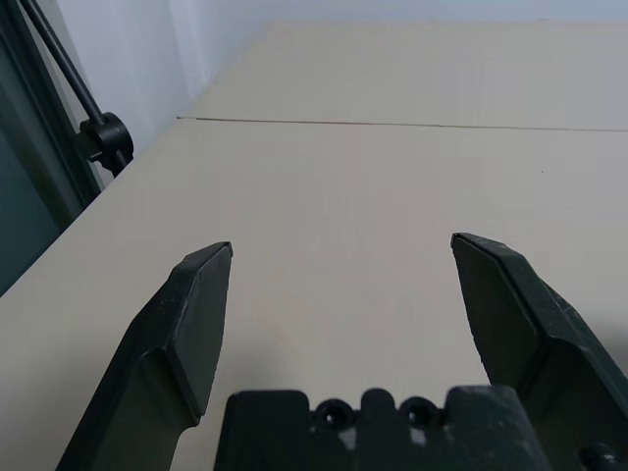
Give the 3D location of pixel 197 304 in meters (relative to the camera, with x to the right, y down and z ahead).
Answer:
(-0.028, 0.016, 0.094)

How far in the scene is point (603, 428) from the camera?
0.07m

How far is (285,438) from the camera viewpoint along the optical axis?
0.06m

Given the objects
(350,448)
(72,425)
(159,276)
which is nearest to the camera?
(350,448)

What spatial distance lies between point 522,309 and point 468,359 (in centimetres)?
15.7

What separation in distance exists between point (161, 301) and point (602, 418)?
0.09m

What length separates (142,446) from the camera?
73mm

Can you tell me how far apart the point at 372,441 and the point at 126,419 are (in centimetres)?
4.3

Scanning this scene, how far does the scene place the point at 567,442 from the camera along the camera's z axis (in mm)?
72

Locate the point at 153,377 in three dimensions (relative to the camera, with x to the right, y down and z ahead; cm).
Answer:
(-3.2, 2.8, 7.6)

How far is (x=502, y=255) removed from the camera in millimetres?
98

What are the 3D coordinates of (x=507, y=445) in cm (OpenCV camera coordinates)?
(2.8, 3.1, 5.7)

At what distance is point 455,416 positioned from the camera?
0.198 feet

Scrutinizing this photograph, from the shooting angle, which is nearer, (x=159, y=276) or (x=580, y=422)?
(x=580, y=422)

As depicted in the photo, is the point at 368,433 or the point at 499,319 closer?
the point at 368,433

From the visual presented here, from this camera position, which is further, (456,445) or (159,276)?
(159,276)

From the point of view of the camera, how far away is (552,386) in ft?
0.25

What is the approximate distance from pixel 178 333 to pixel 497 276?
7.6 cm

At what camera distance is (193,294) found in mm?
92

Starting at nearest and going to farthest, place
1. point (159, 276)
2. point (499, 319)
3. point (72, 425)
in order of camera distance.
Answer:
1. point (499, 319)
2. point (72, 425)
3. point (159, 276)

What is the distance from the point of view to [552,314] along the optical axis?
0.263ft

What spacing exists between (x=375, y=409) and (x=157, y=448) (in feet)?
0.15
